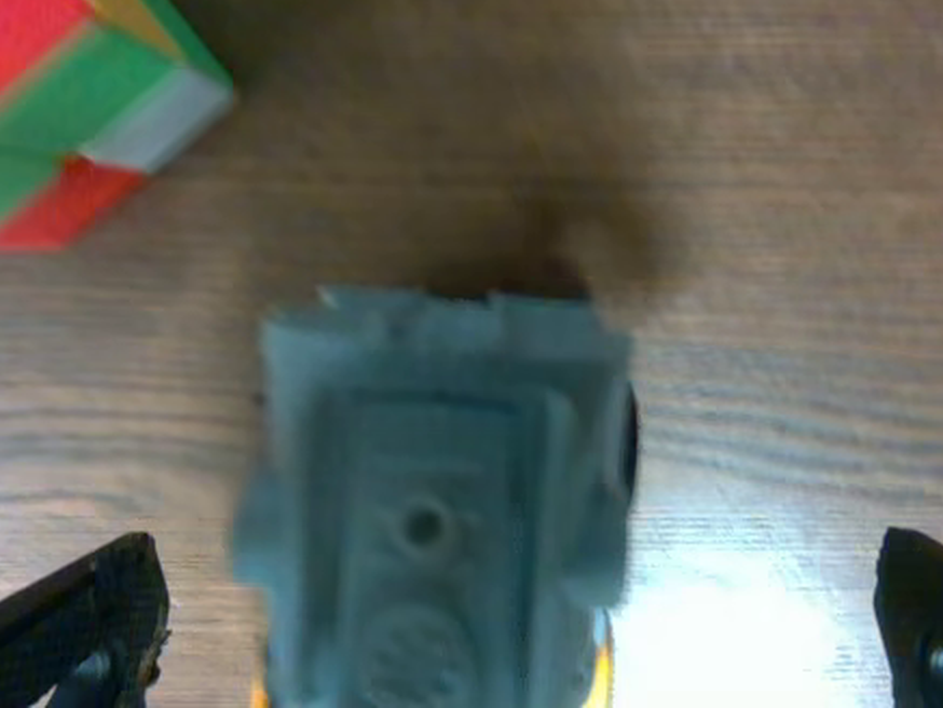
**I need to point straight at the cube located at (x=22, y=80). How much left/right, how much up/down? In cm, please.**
6.2cm left and 6.2cm up.

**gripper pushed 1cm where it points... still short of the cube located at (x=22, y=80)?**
Yes.

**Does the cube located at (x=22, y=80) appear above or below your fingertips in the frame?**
Above.

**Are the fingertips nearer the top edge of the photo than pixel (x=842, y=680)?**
Yes.

